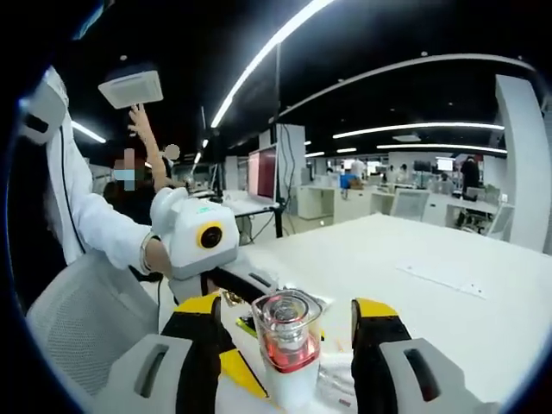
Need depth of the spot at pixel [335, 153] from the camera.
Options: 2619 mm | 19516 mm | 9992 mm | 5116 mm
5116 mm
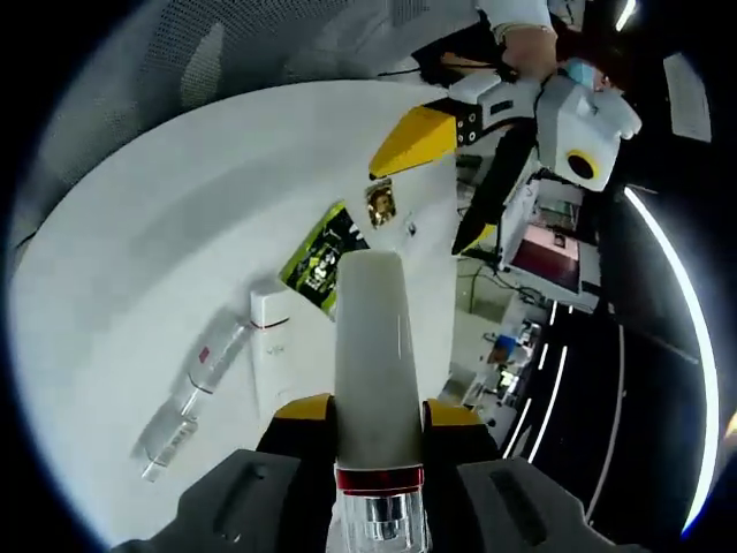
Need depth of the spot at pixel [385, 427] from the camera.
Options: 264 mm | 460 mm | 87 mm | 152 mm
87 mm
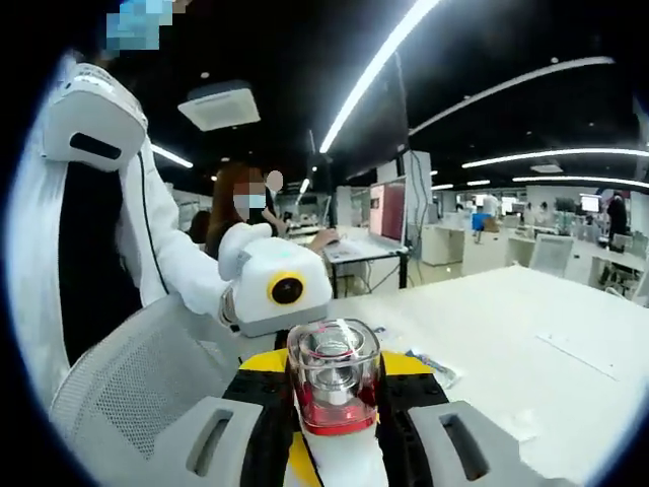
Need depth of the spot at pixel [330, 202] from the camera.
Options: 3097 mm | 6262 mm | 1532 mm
1532 mm
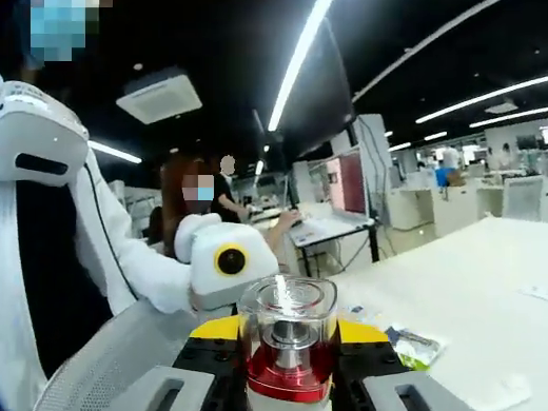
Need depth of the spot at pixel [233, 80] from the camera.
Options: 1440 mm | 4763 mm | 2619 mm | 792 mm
2619 mm
